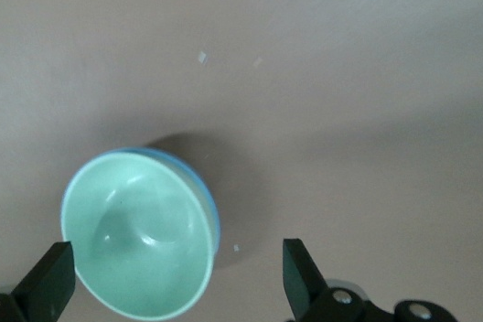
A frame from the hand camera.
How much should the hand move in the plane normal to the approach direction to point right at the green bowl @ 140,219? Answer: 0.046 m left and 0.054 m down
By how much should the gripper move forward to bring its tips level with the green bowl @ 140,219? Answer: 0.160 m
